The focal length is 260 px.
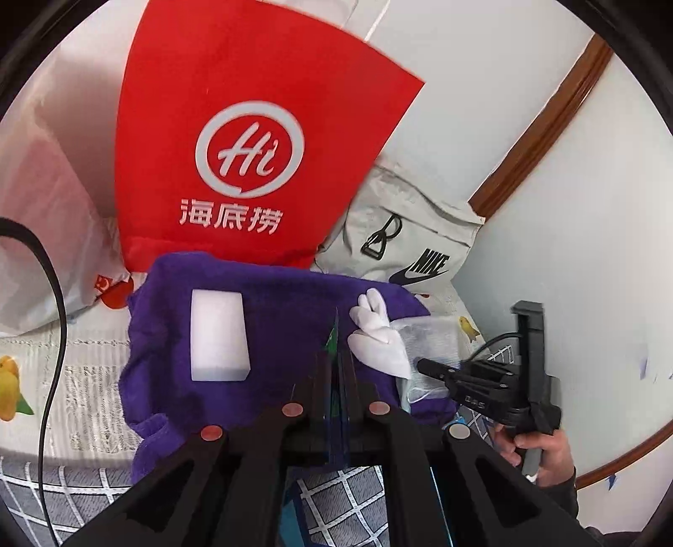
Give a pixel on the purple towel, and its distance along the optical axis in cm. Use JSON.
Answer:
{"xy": [269, 336], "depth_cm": 26.1}

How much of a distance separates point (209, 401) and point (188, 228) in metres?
0.15

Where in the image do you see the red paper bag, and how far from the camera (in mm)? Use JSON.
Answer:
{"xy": [253, 139], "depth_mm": 160}

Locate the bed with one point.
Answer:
(91,399)

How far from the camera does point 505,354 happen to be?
458 millimetres

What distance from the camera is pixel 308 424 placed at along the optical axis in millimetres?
73

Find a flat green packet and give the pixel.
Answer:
(335, 334)

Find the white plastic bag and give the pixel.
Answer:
(38, 210)

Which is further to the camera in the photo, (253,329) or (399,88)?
(253,329)

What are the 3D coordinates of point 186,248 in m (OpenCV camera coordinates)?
(-0.143, -0.043, 0.224)

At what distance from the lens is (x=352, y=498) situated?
192 millimetres

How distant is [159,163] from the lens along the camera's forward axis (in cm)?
14.6

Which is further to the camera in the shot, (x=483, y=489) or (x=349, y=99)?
(x=349, y=99)

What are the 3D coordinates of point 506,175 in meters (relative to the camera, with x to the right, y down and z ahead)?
(0.445, -0.300, 0.500)

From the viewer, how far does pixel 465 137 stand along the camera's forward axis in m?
0.41

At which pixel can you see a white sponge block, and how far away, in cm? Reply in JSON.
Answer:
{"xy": [217, 336], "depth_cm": 20.1}

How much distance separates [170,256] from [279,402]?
174 mm

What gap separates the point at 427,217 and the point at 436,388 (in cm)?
22.9

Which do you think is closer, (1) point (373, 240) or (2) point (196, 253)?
(2) point (196, 253)

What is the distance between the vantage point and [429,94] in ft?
1.00

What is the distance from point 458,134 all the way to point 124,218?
0.55 metres

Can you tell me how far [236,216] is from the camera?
21.5cm

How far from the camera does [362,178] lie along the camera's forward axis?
0.23 m
